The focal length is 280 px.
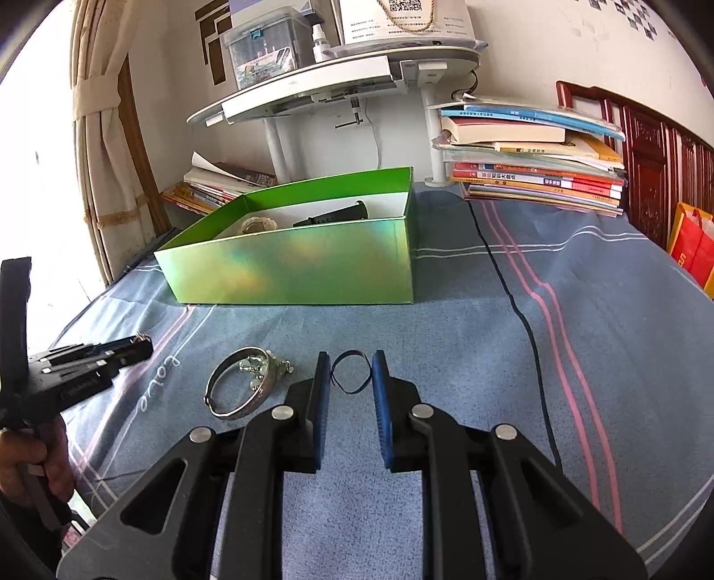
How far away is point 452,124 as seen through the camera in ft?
1.04

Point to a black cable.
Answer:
(510, 295)

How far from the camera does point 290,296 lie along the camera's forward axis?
0.24 m

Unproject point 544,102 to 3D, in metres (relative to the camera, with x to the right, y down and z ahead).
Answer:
(0.434, -0.426, 0.396)

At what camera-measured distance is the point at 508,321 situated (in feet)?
0.58

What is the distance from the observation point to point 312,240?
0.20 meters

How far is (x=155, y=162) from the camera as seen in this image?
1.660ft

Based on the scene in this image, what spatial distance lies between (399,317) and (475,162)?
27.1cm

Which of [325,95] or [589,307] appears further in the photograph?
[325,95]

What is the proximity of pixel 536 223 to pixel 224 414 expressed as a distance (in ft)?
1.27

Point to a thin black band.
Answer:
(351,372)

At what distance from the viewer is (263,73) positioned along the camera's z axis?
14.75 inches

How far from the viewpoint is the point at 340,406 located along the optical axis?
15.2cm

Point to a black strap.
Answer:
[334, 216]

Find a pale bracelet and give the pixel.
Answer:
(259, 223)

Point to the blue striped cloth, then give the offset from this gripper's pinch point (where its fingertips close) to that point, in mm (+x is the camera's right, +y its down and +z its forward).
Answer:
(469, 335), offset (79, -5, 48)

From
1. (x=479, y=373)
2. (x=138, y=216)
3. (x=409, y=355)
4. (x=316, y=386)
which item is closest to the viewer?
(x=316, y=386)

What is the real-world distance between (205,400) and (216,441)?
0.12 meters

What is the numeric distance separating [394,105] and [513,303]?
0.51 metres

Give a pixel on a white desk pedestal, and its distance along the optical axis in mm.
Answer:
[276,147], 539 mm

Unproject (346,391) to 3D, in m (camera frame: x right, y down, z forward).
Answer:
(-0.004, 0.062, 0.160)

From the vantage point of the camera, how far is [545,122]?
252 mm

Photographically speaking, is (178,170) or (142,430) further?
(178,170)
